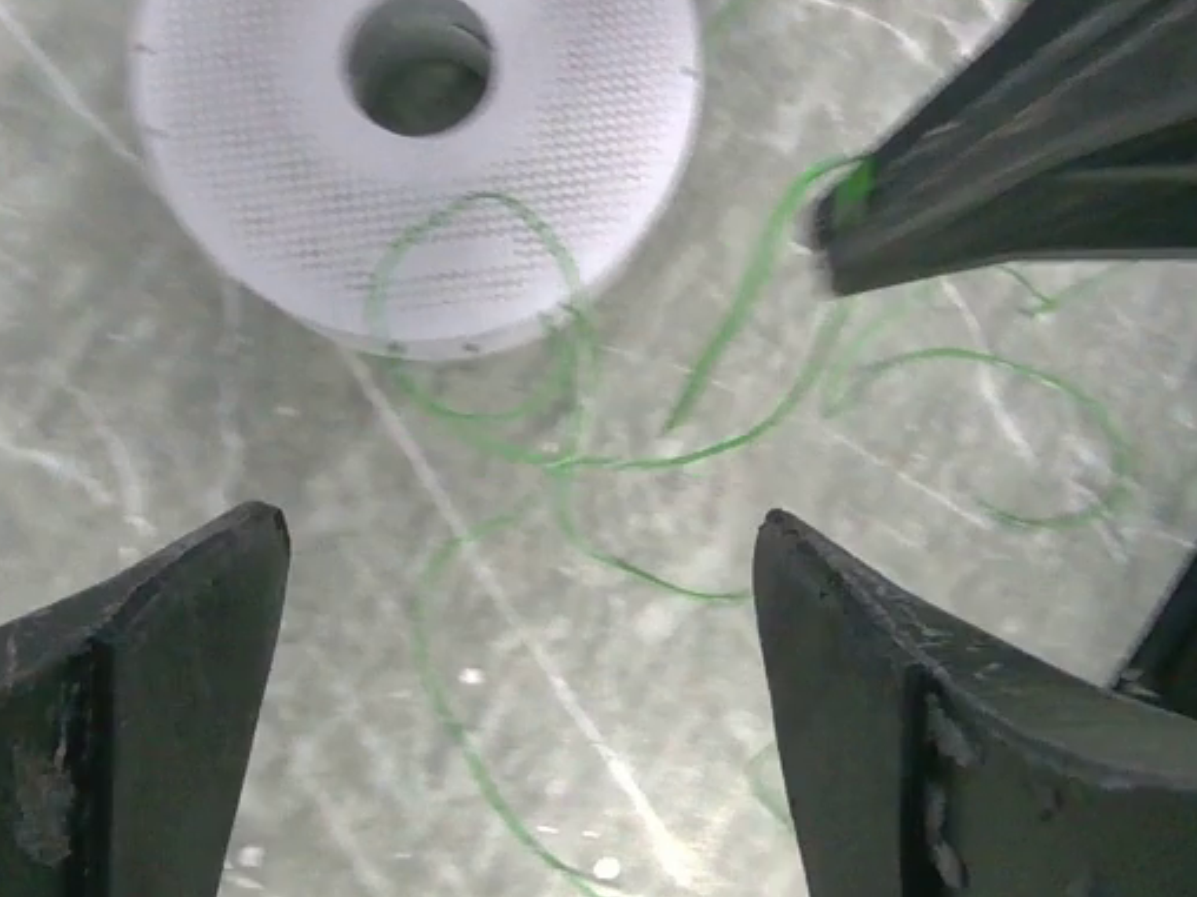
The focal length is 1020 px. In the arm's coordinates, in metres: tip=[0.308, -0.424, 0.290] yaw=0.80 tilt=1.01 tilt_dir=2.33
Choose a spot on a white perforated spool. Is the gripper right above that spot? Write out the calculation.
White perforated spool: pixel (415, 81)
Where the gripper would land: (503, 528)
Gap right in the image ~ -0.040 m
Gap up in the image ~ 0.184 m
Image right, in the arm's axes = (cos(yaw), sin(yaw)) = (cos(0.80), sin(0.80)) = (0.697, 0.717)
Image up, in the arm's axes = (-sin(yaw), cos(yaw)) = (-0.717, 0.697)
Move = gap right * image right + gap up * image up = -0.040 * (0.697, 0.717) + 0.184 * (-0.717, 0.697) = (-0.160, 0.100) m
Goal = tip + move = (0.308, -0.424) + (-0.160, 0.100) = (0.148, -0.324) m
Length of the move = sqrt((-0.160)**2 + 0.100**2) = 0.189 m
Lined up (within 0.02 m)? 0.189 >= 0.02, so no
